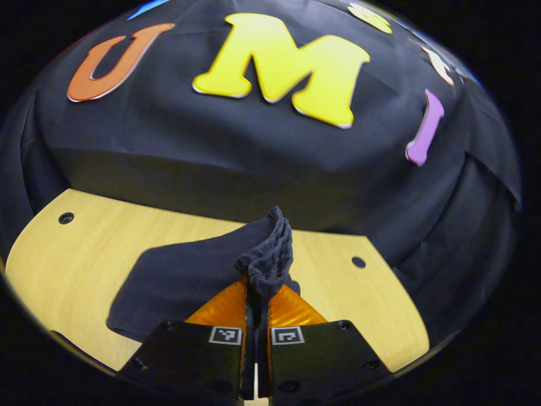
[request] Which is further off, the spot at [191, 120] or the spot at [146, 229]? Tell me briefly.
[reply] The spot at [146, 229].
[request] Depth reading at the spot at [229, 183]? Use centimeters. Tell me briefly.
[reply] Maybe 39.5cm.
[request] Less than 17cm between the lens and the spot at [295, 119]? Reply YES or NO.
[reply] NO
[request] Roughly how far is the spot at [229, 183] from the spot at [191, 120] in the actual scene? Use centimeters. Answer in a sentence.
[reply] The distance is about 17.9cm.
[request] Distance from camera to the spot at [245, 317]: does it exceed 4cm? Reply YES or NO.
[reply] YES
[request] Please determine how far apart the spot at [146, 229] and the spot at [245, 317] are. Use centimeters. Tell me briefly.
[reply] Just about 40.7cm.
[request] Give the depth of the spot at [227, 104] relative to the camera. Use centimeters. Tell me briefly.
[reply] 29.4cm, roughly.
